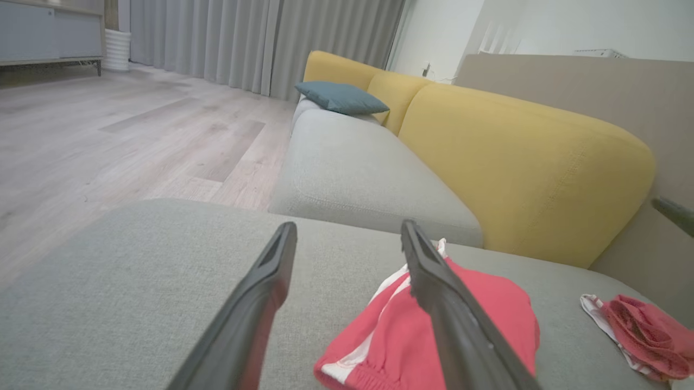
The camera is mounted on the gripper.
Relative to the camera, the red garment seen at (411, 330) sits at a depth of 22.7 cm.
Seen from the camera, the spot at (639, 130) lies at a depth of 70.0 cm.
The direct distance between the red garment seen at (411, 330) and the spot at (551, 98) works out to 117.9 cm.
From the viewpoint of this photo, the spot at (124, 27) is 287.9 cm away.
